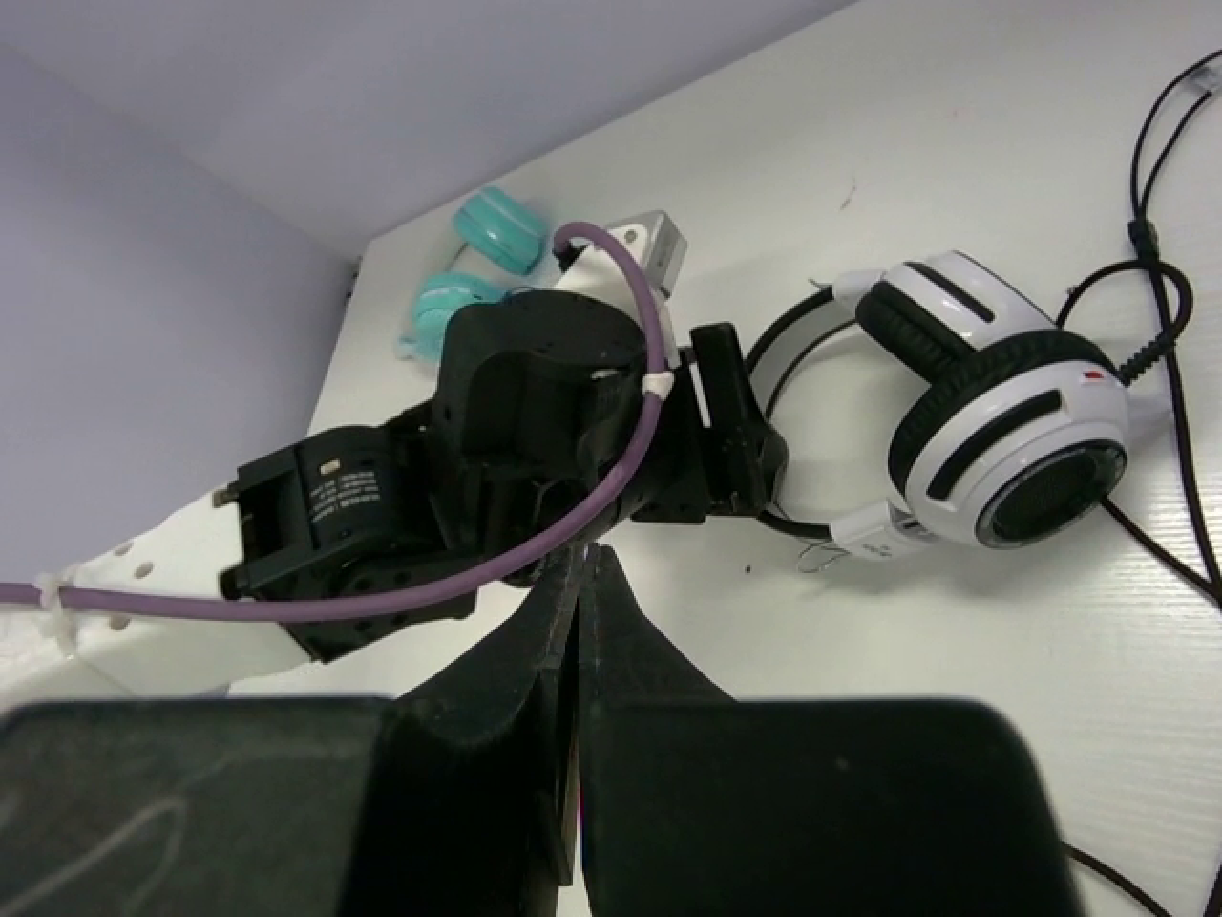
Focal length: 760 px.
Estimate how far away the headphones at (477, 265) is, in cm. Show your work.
Real size ≈ 16.5 cm
Edge pixels: (418, 356), (519, 203)
Size in pixels = √((519 − 418)² + (356 − 203)²) = 183 px
Depth = focal length × real size ÷ size in pixels = 760 × 16.5 ÷ 183 = 68.5 cm
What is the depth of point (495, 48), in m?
0.67
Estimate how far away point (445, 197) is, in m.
0.87
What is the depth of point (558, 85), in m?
0.69
